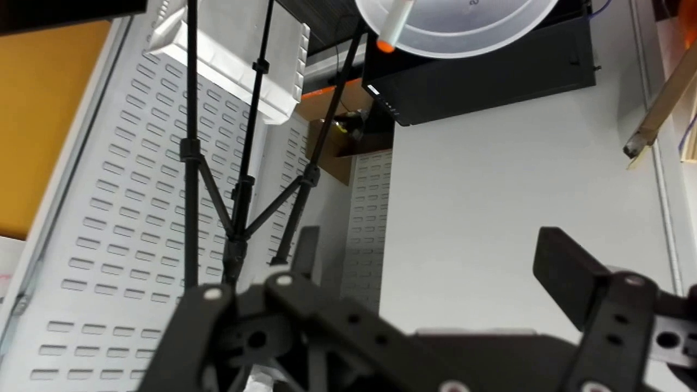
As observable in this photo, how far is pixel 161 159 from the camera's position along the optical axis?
112.8cm

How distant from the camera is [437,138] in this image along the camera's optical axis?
1081 mm

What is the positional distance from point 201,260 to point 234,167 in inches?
12.69

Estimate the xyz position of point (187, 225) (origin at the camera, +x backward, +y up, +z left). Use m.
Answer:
(-0.582, -0.043, 0.239)

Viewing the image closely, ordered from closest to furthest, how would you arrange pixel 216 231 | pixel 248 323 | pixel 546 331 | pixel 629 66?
pixel 248 323
pixel 546 331
pixel 629 66
pixel 216 231

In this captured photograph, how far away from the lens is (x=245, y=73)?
3.580ft

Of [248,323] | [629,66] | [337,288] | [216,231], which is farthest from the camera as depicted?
[337,288]

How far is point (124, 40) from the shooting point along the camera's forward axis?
3.494 ft

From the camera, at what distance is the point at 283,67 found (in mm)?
1183

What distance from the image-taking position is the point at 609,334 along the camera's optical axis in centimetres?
8.7

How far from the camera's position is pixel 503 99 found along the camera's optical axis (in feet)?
3.153

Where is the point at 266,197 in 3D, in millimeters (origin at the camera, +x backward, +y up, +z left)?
(-1392, -5, 299)

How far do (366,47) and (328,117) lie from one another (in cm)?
38.1

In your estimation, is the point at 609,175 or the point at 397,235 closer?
the point at 609,175

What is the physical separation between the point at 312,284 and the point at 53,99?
1187 mm

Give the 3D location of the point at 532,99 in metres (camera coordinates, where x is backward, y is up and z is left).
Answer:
(-0.947, 0.230, -0.428)

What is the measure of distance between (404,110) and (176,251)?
0.754 metres

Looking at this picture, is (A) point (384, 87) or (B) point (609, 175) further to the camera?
(A) point (384, 87)

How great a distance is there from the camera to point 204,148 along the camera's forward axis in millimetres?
1251

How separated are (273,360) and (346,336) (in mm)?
41

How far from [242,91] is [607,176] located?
3.039 feet

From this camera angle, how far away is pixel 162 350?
88mm
